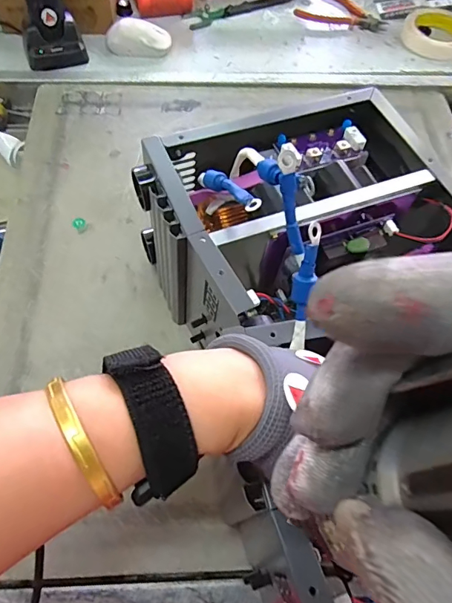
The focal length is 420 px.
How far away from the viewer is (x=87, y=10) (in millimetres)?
630

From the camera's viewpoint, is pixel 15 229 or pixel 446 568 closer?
pixel 446 568

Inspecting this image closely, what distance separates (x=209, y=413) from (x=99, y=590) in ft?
0.84

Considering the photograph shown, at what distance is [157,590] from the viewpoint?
0.33 metres

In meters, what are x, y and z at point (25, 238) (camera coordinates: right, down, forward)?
(-0.231, -0.073, 0.476)

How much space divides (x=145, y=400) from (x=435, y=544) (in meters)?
0.11

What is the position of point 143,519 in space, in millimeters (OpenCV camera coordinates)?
(-70, 183, 356)

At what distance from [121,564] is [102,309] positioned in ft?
0.76

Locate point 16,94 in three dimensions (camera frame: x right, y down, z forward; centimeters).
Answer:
(-32.7, -32.2, 64.1)

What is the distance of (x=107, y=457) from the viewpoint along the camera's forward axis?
6.11 inches

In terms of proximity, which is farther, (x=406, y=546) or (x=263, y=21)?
(x=263, y=21)

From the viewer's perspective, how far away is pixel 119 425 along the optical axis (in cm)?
15.8

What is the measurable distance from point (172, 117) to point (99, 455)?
1.755 feet

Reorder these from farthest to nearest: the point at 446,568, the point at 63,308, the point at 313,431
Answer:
the point at 63,308, the point at 313,431, the point at 446,568

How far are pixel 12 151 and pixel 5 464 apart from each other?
1.830ft

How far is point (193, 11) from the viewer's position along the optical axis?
0.70 metres

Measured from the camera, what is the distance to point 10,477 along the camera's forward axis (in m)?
0.14

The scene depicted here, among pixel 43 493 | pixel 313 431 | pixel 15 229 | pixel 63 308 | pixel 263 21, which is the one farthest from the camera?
pixel 263 21

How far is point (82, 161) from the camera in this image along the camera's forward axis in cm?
53.6

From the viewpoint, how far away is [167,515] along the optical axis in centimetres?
35.8

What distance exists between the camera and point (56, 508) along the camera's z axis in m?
0.15

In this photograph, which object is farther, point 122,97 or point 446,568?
point 122,97

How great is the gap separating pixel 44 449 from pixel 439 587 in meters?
0.12
